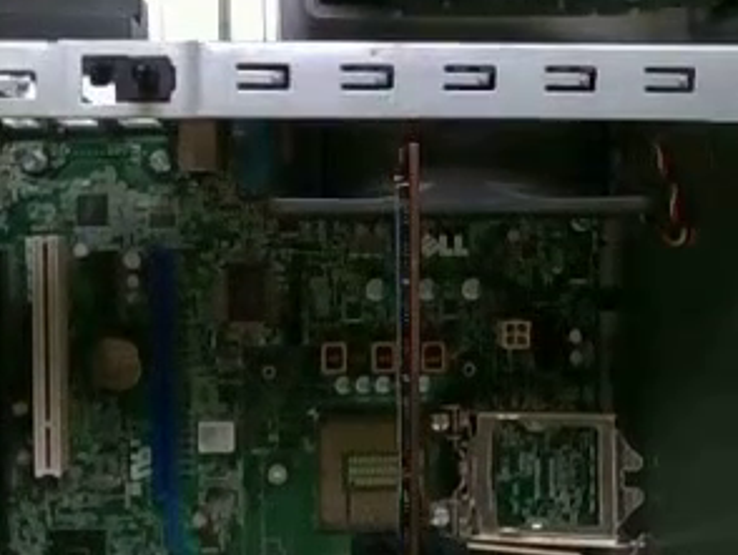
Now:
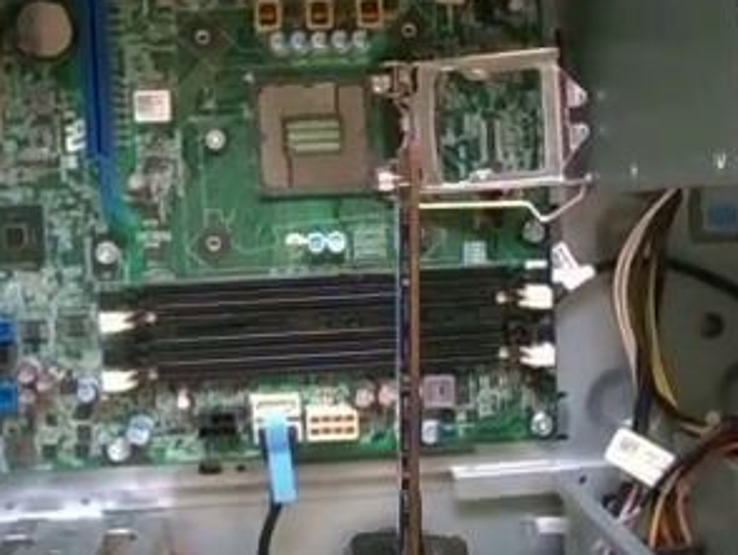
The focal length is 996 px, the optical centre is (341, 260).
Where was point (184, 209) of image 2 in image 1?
[243, 538]
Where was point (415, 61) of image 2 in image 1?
[475, 410]
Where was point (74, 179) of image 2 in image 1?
[137, 506]
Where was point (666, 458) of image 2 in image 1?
out of view
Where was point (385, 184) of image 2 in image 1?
[440, 520]
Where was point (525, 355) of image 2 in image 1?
out of view
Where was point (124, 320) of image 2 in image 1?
out of view
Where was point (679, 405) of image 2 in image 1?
out of view
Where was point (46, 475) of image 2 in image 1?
out of view
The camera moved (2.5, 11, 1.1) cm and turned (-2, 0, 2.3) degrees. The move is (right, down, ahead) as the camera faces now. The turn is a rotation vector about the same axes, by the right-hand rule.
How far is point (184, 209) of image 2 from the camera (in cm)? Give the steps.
In image 1: (243, 538)
Lens distortion: small
With the camera's turn undone = (243, 538) rotated by (2, 0, -2.3) degrees = (254, 505)
Disparity in y = 505 - 209 = 296 px
Pixels from centre = 505 - 260 = 245 px
Depth = (focal length * move down - pixels from centre * move ahead) / disparity = (996 * 11 - 245 * 1.1) / 296 = (10956 - 269.5) / 296 = 10686.5 / 296 = 36.1 cm
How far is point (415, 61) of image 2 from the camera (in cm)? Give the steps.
In image 1: (475, 410)
Lens distortion: small
With the camera's turn undone = (475, 410) rotated by (2, 0, -2.3) degrees = (480, 369)
Disparity in y = 369 - 61 = 308 px
Pixels from centre = 369 - 260 = 109 px
Depth = (focal length * move down - pixels from centre * move ahead) / disparity = (996 * 11 - 109 * 1.1) / 308 = (10956 - 119.9) / 308 = 10836.1 / 308 = 35.2 cm
